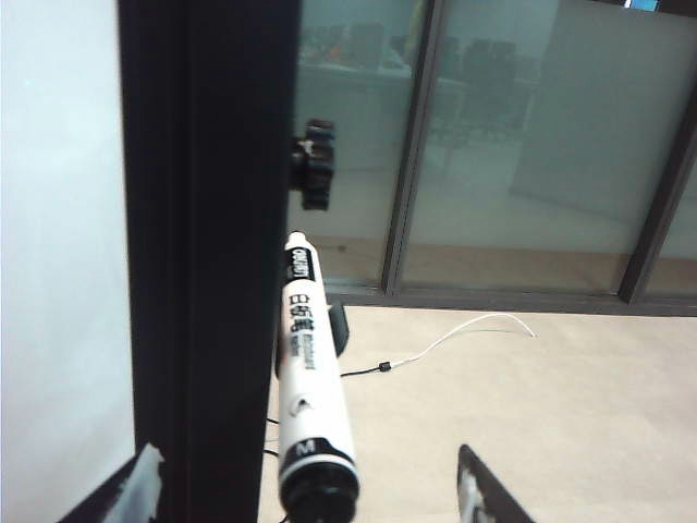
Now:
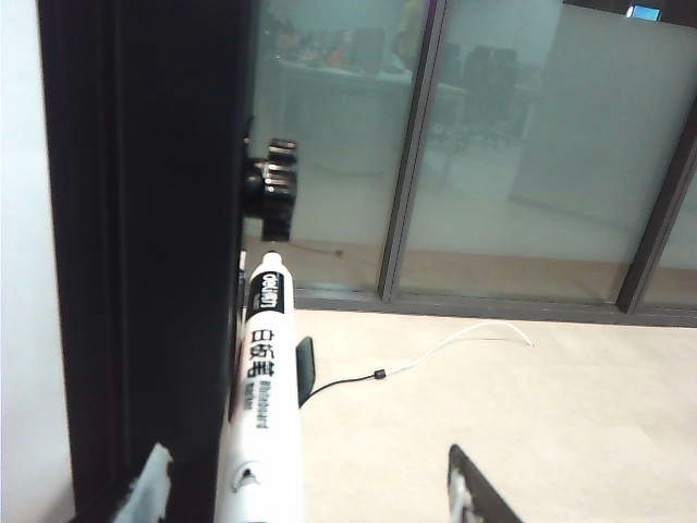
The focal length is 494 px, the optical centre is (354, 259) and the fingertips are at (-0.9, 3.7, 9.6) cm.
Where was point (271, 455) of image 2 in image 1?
[321, 390]
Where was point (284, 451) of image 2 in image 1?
[330, 387]
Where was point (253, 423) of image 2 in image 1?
[302, 365]
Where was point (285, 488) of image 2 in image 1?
[335, 414]
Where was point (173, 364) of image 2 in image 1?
[233, 315]
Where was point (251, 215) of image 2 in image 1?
[294, 187]
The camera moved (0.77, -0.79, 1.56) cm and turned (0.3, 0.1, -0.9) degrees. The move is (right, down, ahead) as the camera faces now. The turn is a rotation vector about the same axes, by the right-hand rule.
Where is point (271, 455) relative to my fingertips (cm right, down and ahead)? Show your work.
Same point in image 1: (321, 390)
Lens distortion: small
Without the rotation = (321, 390) rotated by (-0.3, -0.1, 0.9) degrees = (318, 392)
Shift in y = 392 - 455 = -63 px
Pixels from centre = 392 - 259 = 133 px
Depth = (focal length × move down - pixels from centre × move ahead) / shift = (494 × (-0.79) - 133 × 1.56) / (-63) = (-390.26 - 207.48) / (-63) = -597.74 / (-63) = 9.5 cm
Right of the camera = (x - centre x) × depth / focal length = (271 - 354) × 9.5 / 494 = -1.6 cm
Down from the camera = (y - centre y) × depth / focal length = (455 - 259) × 9.5 / 494 = 3.8 cm
From the fingertips = (right, down, depth) - fingertips = (-1.6, 3.8, 9.5) - (-0.9, 3.7, 9.6) = (-0.7, 0.1, -0.1) cm
Between the fingers? yes
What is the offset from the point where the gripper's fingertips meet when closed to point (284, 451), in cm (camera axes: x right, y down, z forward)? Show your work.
Same point in image 1: (330, 387)
Lens distortion: small
Without the rotation = (330, 387) rotated by (-0.3, -0.1, 0.9) degrees = (327, 389)
Shift in y = 389 - 451 = -62 px
Pixels from centre = 389 - 259 = 130 px
Depth = (focal length × move down - pixels from centre × move ahead) / shift = (494 × (-0.79) - 130 × 1.56) / (-62) = (-390.26 - 202.8) / (-62) = -593.06 / (-62) = 9.6 cm
Right of the camera = (x - centre x) × depth / focal length = (284 - 354) × 9.6 / 494 = -1.4 cm
Down from the camera = (y - centre y) × depth / focal length = (451 - 259) × 9.6 / 494 = 3.7 cm
From the fingertips = (right, down, depth) - fingertips = (-1.4, 3.7, 9.6) - (-0.9, 3.7, 9.6) = (-0.5, 0.0, 0.0) cm
Between the fingers? yes
